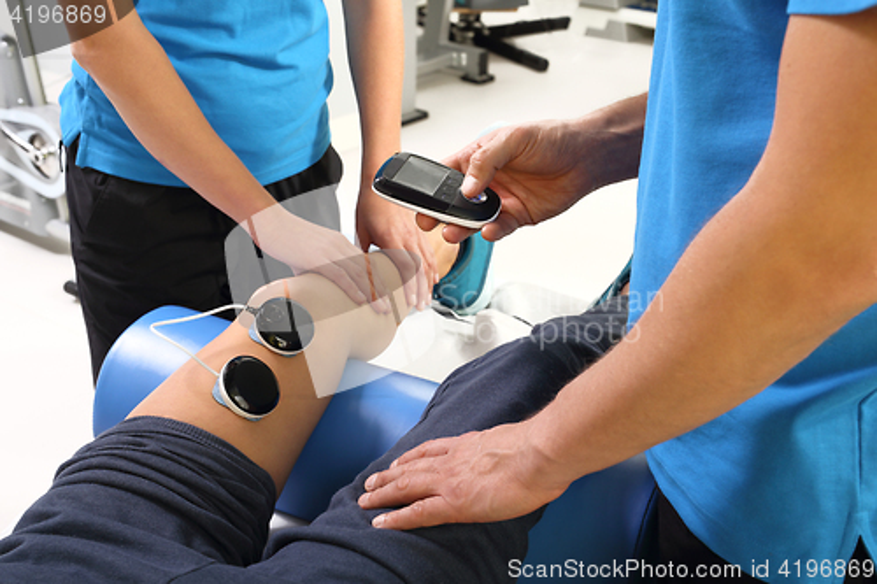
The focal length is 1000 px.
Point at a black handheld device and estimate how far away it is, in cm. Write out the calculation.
Location: (434, 192)
Opposite edges: (377, 170), (497, 214)
Size in the image = √((497 - 377)² + (214 - 170)²) = 128 px
True size ≈ 12.5 cm
Depth = focal length × true size / size in the image = 1000 × 12.5 / 128 = 97.7 cm
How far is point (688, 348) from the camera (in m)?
0.66
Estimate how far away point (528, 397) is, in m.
0.93
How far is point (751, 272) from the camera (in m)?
0.63
